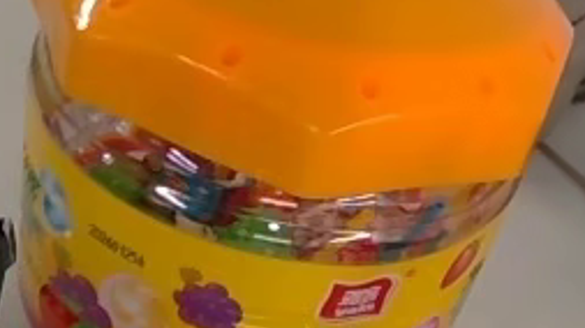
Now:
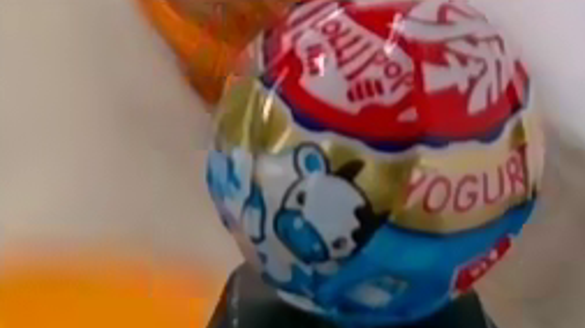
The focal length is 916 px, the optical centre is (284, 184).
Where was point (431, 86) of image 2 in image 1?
out of view
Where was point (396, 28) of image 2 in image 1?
out of view
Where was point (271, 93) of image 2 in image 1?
moved
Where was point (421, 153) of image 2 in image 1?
out of view
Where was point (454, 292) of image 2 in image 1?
on the gripper
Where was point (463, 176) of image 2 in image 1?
out of view
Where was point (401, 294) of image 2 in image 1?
on the gripper
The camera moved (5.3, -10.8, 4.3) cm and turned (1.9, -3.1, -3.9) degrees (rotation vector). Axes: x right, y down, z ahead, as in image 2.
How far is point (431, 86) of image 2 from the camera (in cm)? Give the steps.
In image 1: out of view, so can't triangulate
Depth by eye ~ 6.5 cm
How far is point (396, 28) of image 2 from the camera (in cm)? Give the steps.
In image 1: out of view, so can't triangulate
Depth by eye ~ 6.7 cm
